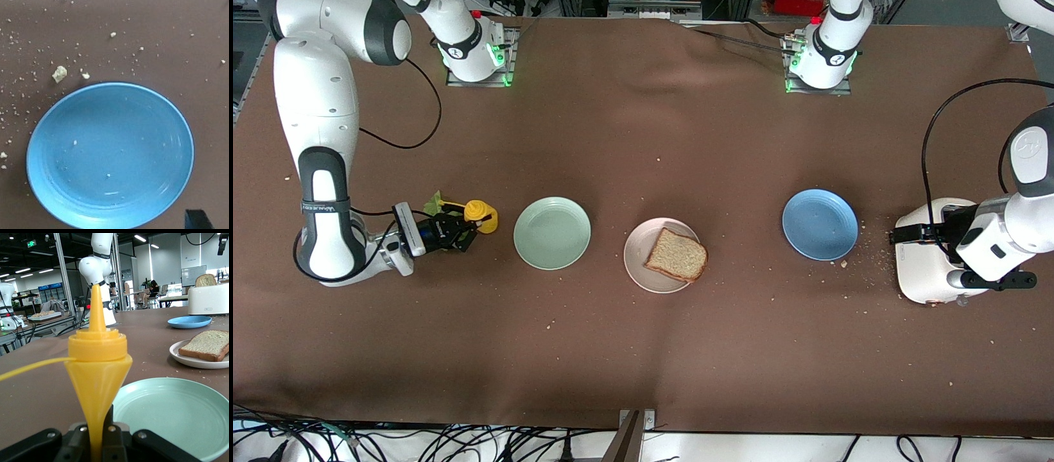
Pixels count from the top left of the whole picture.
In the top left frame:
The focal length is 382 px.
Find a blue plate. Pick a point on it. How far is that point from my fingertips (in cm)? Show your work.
Where the fingertips would meet: at (73, 217), depth: about 16.4 cm
Blue plate: at (111, 155), depth: about 46.5 cm
Forward = object depth - fingertip depth = 46.5 - 16.4 = 30.1 cm
Right of the fingertips: about 2.7 cm
Down from the fingertips: about 3.6 cm
Straight-line distance = sqrt(forward^2 + right^2 + down^2) = sqrt(30.1^2 + 2.7^2 + 3.6^2) = 30.4 cm
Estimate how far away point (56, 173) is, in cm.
46.5
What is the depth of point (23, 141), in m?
0.454
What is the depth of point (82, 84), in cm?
44.0
